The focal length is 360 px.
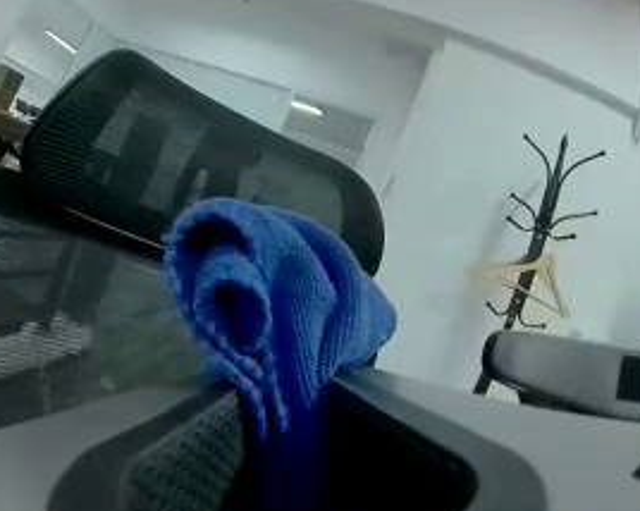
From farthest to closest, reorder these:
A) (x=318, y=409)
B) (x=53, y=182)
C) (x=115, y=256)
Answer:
(x=115, y=256), (x=53, y=182), (x=318, y=409)

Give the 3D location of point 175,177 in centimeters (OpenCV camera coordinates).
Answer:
(-12.8, -6.7, 29.9)

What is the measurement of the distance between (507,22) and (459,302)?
1286mm

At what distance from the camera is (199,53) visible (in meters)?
3.38

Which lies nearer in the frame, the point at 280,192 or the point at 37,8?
the point at 280,192

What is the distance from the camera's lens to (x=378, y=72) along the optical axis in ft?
10.72

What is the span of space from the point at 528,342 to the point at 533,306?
131.6 cm

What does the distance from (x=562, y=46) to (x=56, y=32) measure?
436.9cm

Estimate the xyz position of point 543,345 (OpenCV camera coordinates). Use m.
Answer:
(0.103, 0.043, 0.156)

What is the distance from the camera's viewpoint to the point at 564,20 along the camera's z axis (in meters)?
1.35

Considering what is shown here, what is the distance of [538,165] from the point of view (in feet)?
4.69

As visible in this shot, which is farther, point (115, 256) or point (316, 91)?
point (316, 91)

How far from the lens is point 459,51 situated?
1.44 meters

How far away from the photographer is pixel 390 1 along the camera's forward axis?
1.42 m

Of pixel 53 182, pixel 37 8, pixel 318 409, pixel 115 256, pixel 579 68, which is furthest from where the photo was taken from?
pixel 37 8

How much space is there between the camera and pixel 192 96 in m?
0.32

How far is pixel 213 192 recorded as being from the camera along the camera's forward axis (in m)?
0.33

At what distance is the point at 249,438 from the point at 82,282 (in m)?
0.25

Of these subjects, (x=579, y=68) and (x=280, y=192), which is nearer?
(x=280, y=192)

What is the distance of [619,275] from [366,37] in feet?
9.87

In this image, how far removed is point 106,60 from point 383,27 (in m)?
1.74

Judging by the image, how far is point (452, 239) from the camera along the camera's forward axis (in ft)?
4.81

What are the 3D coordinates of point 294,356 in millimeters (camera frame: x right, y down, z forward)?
(-7, 28, 97)
